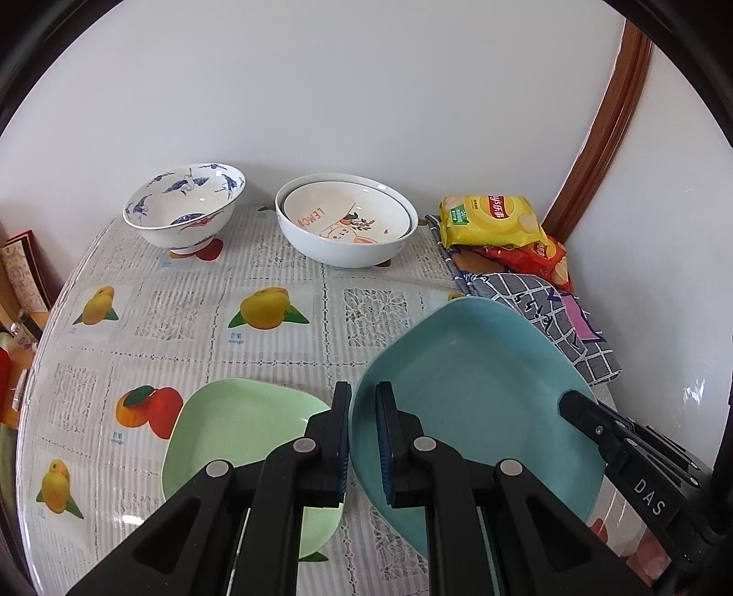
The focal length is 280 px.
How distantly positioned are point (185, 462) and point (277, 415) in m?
0.094

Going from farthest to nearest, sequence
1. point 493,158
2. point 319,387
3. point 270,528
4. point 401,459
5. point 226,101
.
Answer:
point 493,158, point 226,101, point 319,387, point 401,459, point 270,528

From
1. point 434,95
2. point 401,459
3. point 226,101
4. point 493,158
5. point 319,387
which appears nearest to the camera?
point 401,459

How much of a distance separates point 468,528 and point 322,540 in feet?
0.527

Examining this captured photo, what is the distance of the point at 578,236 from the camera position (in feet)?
1.664

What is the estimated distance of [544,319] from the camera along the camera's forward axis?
0.352 m

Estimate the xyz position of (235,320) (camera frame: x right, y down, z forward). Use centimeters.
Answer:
(-13.7, 0.1, 28.4)

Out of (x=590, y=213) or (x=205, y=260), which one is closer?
(x=205, y=260)

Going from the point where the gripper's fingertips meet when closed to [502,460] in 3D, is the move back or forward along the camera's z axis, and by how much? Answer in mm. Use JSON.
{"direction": "back", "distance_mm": 64}

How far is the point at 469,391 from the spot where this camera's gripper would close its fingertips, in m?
0.062

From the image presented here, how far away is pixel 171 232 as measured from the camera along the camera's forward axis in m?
0.257

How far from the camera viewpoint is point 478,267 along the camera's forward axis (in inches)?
16.84

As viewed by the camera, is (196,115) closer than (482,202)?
Yes

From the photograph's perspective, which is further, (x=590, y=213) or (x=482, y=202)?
(x=590, y=213)

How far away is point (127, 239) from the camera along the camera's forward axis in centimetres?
32.4

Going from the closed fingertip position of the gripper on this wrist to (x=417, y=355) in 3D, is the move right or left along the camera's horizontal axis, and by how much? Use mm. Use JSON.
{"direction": "right", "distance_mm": 29}

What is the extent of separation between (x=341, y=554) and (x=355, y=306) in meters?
0.262

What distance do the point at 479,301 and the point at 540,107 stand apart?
20.27 inches

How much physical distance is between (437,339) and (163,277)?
0.341 meters

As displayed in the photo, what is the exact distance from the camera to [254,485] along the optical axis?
0.064 metres

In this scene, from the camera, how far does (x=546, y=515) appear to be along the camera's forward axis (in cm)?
4.6

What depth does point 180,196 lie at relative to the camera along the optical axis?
34.6 centimetres

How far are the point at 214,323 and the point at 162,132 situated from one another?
33.9cm

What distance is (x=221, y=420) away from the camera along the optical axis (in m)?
0.212

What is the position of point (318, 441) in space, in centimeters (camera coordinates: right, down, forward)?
(-1.4, 3.8, 8.1)

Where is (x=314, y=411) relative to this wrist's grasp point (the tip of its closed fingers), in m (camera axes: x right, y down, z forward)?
(-0.040, 0.042, 0.095)

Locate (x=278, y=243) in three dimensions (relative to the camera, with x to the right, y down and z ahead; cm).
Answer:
(-11.8, -10.8, 37.9)
